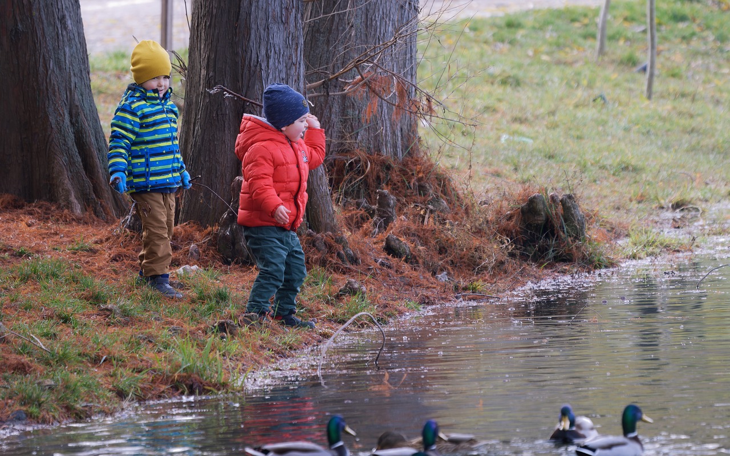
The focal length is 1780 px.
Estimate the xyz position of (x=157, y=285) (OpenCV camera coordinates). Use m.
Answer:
(-1.67, 0.46, 14.30)

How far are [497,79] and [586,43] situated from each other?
338 inches

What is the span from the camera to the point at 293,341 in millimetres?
12922

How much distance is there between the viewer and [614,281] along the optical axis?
18.6 meters

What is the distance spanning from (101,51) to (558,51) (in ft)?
41.8

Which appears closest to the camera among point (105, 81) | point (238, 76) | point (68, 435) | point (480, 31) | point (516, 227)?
point (68, 435)

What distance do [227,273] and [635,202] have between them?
13.1 metres

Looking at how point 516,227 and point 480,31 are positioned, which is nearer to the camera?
point 516,227

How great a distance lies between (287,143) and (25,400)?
4.33 metres

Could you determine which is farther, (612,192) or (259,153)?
(612,192)

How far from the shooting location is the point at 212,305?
13.7 metres

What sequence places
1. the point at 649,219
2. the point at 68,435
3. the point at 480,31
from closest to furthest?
the point at 68,435 < the point at 649,219 < the point at 480,31

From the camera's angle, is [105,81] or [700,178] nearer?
[700,178]

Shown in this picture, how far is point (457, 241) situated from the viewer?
757 inches

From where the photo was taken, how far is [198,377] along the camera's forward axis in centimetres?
1091

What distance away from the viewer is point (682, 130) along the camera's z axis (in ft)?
127

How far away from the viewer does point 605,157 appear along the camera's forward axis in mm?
32781

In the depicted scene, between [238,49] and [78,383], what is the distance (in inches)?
260

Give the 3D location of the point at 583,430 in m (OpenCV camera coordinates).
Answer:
(1.02, 0.94, 8.27)

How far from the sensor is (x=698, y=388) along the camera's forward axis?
9852mm

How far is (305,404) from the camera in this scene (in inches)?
392

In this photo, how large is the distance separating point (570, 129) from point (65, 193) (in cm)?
2029

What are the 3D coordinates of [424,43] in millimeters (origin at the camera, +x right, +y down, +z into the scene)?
(1465, -4580, 44156)
